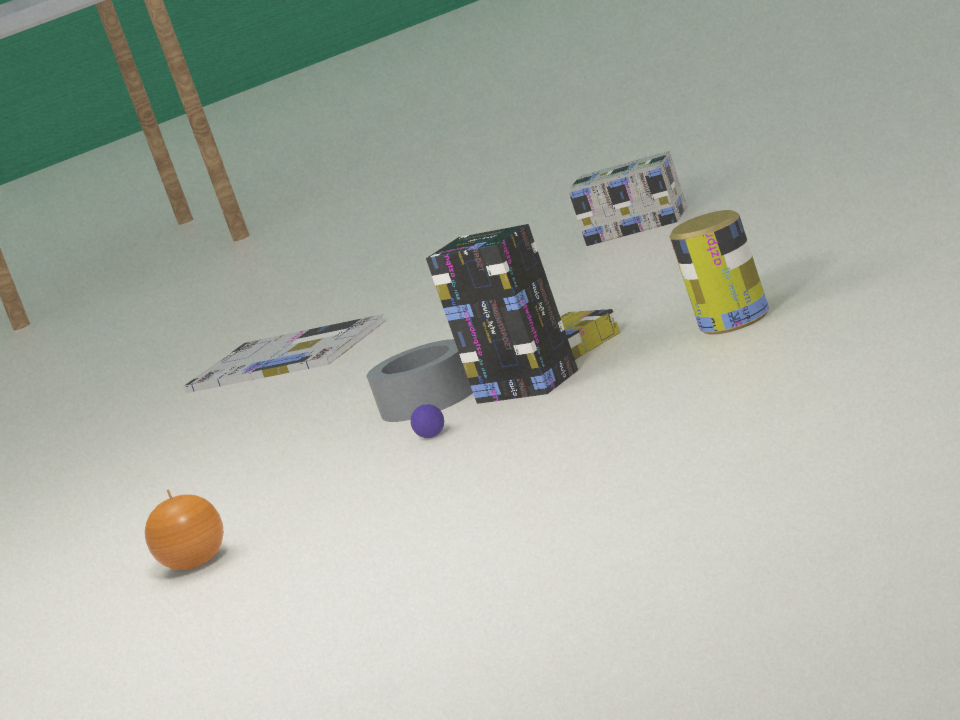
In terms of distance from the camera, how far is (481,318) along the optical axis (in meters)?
2.545

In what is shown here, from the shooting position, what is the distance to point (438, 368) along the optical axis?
2609mm

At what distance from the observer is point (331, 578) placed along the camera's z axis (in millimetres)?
2201

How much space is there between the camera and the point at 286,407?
2.853 m

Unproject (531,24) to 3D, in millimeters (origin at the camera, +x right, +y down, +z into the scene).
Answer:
(111, -724, 5401)

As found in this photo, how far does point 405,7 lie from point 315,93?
0.700m

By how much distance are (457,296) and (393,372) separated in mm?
171

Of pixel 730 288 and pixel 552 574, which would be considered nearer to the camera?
pixel 552 574

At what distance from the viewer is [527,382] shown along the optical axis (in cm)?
254.5

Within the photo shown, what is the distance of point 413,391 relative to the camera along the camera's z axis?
8.562 ft

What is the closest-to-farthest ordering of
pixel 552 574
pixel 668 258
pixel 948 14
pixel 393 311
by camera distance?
pixel 552 574 → pixel 668 258 → pixel 393 311 → pixel 948 14

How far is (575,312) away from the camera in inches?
106.49

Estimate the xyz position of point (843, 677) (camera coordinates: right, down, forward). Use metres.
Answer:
(0.238, 0.208, 1.642)

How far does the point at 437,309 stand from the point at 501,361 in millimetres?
530

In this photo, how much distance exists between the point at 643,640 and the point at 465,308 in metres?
0.787

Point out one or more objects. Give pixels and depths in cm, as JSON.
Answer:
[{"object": "box", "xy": [502, 314], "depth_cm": 252.9}, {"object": "ball", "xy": [427, 421], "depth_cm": 250.9}]

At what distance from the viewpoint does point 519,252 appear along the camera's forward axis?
2528 millimetres

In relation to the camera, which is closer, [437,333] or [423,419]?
[423,419]
